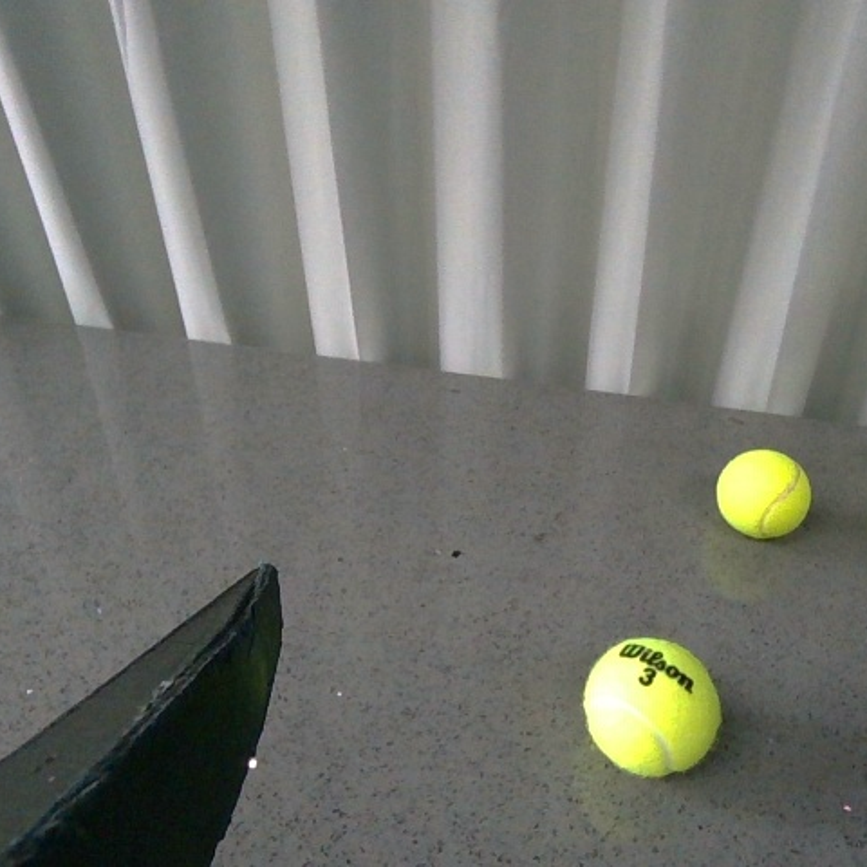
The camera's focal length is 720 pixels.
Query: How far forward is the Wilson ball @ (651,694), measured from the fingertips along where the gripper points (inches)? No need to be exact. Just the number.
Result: 7
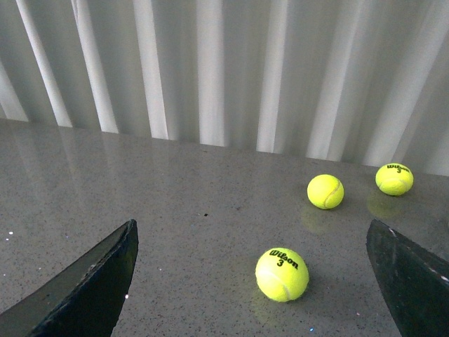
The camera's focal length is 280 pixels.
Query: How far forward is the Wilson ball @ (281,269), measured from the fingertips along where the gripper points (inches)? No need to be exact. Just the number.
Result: 7
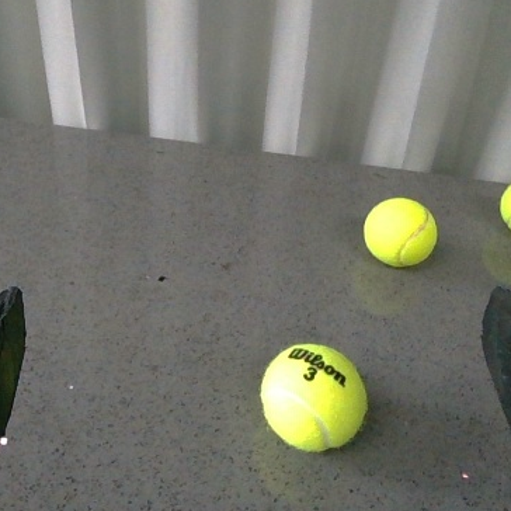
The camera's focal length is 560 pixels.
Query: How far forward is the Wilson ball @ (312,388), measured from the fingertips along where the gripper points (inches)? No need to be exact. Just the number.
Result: 7
